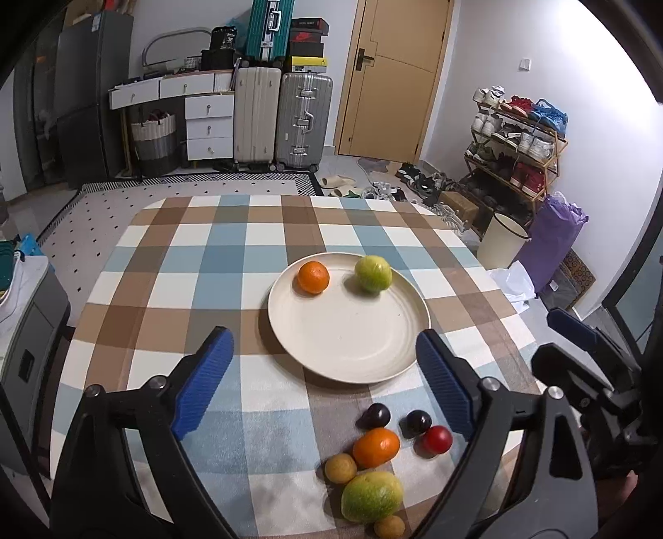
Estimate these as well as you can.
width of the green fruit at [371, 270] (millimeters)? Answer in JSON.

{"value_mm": 47}

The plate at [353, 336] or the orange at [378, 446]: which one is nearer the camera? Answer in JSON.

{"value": "orange"}

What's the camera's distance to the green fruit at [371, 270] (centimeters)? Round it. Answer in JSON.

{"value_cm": 32}

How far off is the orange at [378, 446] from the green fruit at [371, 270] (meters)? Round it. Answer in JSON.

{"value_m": 0.21}

